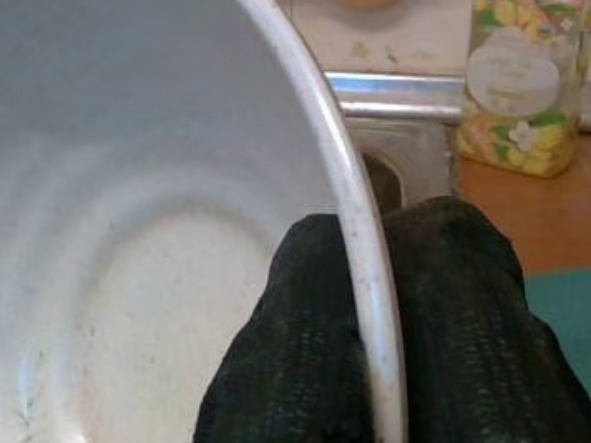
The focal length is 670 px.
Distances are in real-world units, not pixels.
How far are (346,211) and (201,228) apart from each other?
0.086 meters

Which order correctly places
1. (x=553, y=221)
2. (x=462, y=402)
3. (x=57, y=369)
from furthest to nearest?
(x=553, y=221) → (x=57, y=369) → (x=462, y=402)

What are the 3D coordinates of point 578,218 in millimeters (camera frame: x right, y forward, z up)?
(167, 390, 2)

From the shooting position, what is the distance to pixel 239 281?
0.461ft

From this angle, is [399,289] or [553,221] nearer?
[399,289]

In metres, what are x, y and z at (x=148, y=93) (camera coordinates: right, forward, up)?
(-0.032, 0.142, 0.027)

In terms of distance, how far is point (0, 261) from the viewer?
174 mm

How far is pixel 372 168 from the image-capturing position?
0.466 m

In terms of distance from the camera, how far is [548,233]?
37.6 cm

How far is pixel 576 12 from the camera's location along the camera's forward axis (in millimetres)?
395

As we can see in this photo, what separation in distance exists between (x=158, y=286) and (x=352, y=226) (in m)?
0.099

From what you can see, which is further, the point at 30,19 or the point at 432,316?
the point at 30,19

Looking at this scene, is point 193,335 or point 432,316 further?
point 193,335

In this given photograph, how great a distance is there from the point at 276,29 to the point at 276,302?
3.1 cm

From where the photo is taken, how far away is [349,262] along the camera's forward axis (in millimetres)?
67

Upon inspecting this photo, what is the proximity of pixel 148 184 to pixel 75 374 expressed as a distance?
0.051 metres

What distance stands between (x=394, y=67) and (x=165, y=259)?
44.2 centimetres

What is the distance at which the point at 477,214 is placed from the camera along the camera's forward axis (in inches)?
3.35

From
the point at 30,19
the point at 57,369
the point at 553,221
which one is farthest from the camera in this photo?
the point at 553,221

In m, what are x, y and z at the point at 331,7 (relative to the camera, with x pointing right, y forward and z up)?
(0.029, 0.550, 0.180)

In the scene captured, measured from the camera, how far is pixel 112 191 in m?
0.163

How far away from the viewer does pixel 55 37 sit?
141 mm

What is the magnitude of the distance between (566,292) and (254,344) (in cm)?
22.7
